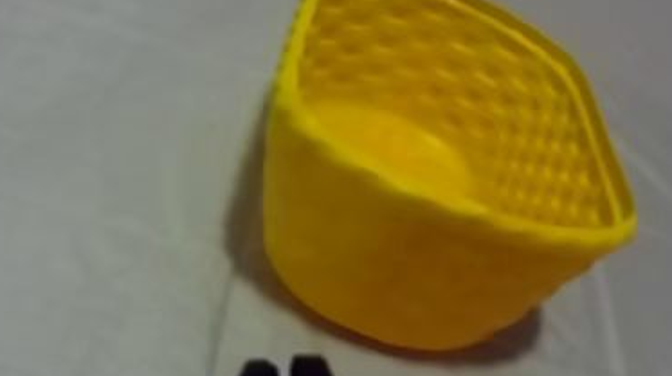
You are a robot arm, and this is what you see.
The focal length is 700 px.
What's the camera's distance to the spot at pixel (391, 276) in mm?
About 289 millimeters from the camera.
dist the spot at pixel (244, 241) to the spot at pixel (182, 333) in mm?
Straight line: 67 millimeters.
Which one is closer up, the spot at pixel (128, 94) or the spot at pixel (116, 277)?
The spot at pixel (116, 277) is closer.
what depth is the spot at pixel (71, 60) at
Report lengths in mm.
Estimated at 416 millimeters.
Is the spot at pixel (244, 241) less than 190 millimeters out from the lens? Write 1 for yes and 0 for no.
0
is the spot at pixel (417, 339) closer than 800 millimeters to the camera
Write 1 for yes and 0 for no.
1
Camera-to-spot at pixel (182, 333) range in mm?
Somewhere near 303 millimeters.
